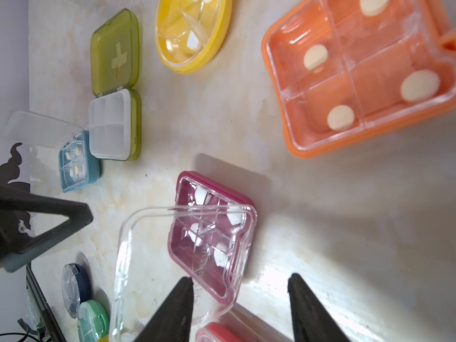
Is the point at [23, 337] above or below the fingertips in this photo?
below

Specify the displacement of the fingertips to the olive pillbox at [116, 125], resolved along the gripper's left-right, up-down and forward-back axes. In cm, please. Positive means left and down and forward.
13.5, -3.7, 15.0

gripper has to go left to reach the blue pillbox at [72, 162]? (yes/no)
yes

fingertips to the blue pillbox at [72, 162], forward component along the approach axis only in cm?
20.7

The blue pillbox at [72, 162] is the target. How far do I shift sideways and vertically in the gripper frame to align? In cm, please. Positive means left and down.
25.0, 2.9

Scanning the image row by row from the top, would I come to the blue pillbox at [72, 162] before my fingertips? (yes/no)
yes

